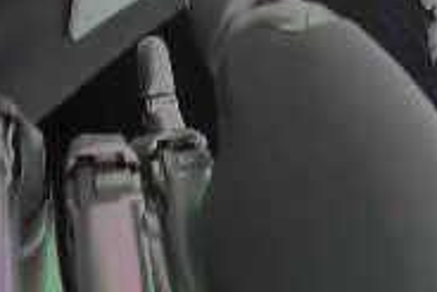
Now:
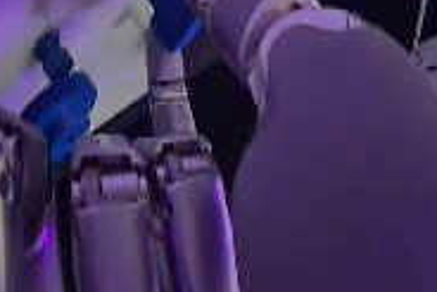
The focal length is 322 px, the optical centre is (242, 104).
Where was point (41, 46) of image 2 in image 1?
out of view
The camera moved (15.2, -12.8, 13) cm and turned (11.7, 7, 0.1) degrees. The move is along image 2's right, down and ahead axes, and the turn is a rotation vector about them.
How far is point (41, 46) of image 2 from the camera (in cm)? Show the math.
In image 1: out of view, so can't triangulate
Depth by eye ≈ 12.9 cm
